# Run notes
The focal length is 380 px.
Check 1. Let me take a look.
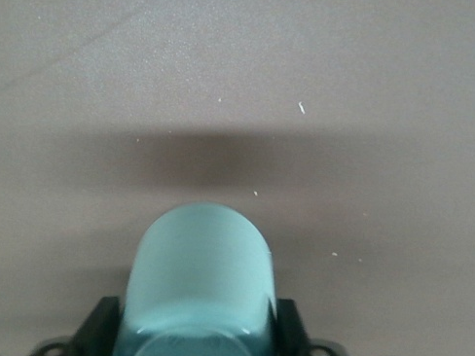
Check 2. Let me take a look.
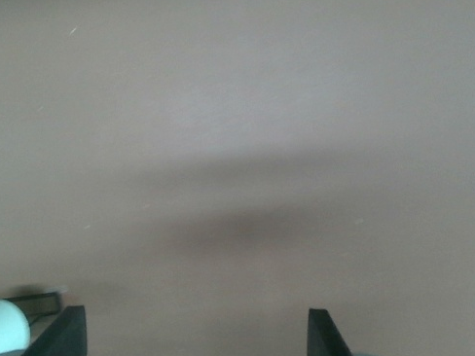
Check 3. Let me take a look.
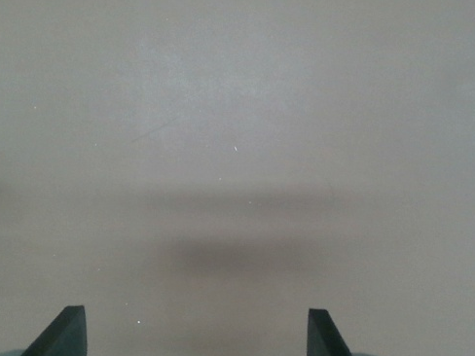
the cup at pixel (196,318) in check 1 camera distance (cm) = 11.8
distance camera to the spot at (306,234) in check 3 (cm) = 55.8
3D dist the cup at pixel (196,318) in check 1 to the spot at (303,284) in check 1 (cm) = 10.3
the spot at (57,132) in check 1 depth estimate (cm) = 18.3
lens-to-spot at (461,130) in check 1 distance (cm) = 19.4
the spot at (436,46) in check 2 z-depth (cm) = 48.1
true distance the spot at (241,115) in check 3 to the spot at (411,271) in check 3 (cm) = 34.5
